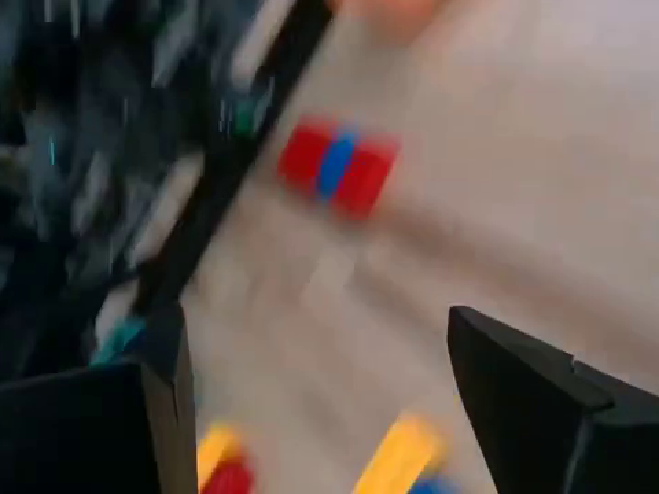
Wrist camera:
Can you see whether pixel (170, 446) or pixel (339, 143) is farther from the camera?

pixel (339, 143)

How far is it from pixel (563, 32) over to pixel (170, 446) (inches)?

13.9 in

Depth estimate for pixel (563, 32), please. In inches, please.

12.0 in

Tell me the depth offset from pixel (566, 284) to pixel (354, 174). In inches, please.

4.4 in

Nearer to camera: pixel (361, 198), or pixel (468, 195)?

pixel (468, 195)

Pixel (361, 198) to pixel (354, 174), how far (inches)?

0.8 in

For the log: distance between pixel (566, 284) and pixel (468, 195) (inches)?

3.6 in

